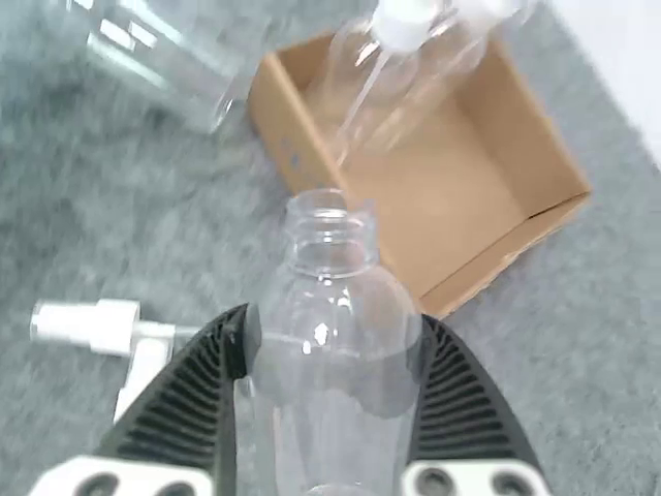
In this image, the depth of pixel (232, 249) is roughly 267 mm.
In this image, the depth of pixel (114, 245) is roughly 244 mm.
In this image, the depth of pixel (99, 311) is roughly 231 mm.
In this image, the depth of pixel (107, 100) is roughly 264 mm.
